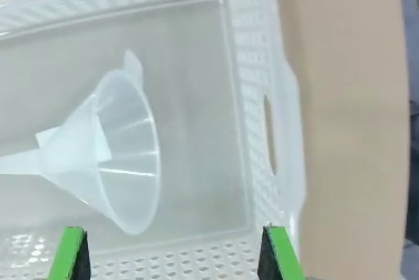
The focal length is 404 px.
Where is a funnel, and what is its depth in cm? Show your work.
Position in the image: (102, 154)
Endpoints: (62, 123), (141, 232)
Size in pixels = √((141 - 62)² + (232 - 123)²) = 135 px
Real size ≈ 10.5 cm
Distance = focal length × real size / size in pixels = 404 × 10.5 / 135 = 31.4 cm
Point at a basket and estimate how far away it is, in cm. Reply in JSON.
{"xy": [268, 93], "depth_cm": 23.5}
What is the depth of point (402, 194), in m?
0.32
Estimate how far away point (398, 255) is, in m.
0.34
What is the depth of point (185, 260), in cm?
30.3
